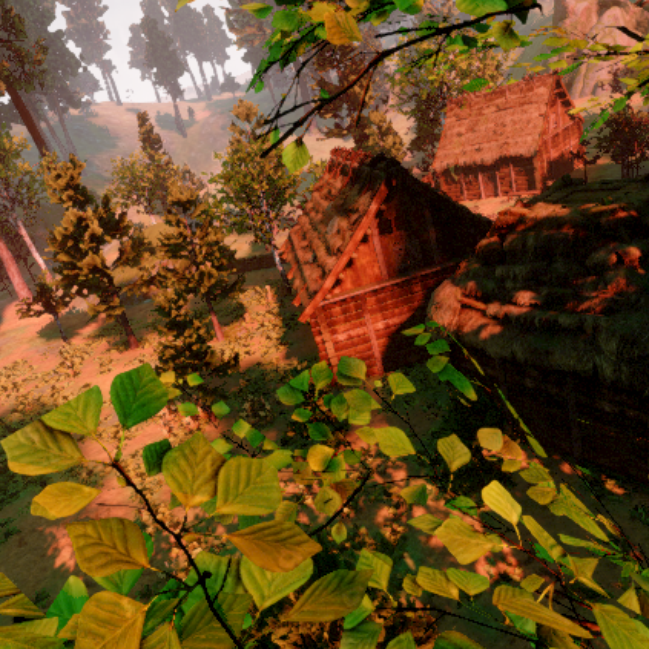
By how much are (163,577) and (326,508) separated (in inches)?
483

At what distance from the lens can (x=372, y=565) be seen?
2289 mm

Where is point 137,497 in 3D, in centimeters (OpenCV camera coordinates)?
(-676, 618, 1723)

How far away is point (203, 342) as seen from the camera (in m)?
18.9

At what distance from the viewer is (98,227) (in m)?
24.6

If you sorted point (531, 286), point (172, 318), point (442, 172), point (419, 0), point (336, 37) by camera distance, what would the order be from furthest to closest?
point (442, 172), point (172, 318), point (531, 286), point (419, 0), point (336, 37)

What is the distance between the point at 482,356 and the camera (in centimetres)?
1533

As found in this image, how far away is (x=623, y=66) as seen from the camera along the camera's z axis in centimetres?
5881

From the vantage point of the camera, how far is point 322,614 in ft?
5.83

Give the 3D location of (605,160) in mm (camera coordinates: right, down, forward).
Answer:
(22321, -13334, 41670)

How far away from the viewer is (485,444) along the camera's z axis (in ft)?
15.3

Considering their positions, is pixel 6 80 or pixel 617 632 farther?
pixel 6 80

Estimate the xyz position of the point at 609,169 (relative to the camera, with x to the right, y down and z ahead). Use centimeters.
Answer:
(2111, -1172, 3884)

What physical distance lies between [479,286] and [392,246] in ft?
17.4

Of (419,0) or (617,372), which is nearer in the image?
(419,0)

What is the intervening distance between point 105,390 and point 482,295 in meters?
20.0

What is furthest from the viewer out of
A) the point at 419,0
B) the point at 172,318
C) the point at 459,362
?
the point at 172,318

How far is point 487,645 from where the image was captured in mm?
10789

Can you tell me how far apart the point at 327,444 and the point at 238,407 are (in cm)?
653

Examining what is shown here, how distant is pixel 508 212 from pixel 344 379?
12.7 meters

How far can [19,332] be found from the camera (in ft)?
127

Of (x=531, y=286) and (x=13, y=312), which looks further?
(x=13, y=312)

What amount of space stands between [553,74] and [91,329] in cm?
3978
